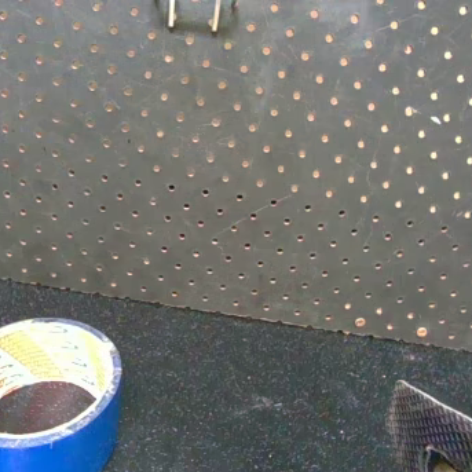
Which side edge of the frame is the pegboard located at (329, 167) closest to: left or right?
right
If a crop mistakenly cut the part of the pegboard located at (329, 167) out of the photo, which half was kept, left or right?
left
